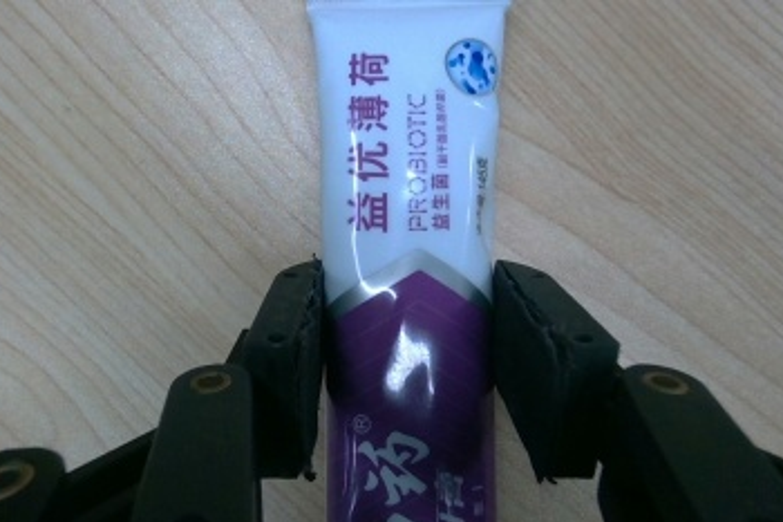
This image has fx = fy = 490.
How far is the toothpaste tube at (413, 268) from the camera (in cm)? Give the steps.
Actual size ≈ 3.1 cm
Endpoints: (325, 268), (493, 268)
Size in pixels = 493 - 325 = 168 px
Distance = focal length * actual size / size in pixels = 490 * 3.1 / 168 = 9.0 cm
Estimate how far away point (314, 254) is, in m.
0.118
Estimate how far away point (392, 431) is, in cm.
8.1
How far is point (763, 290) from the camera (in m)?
0.111
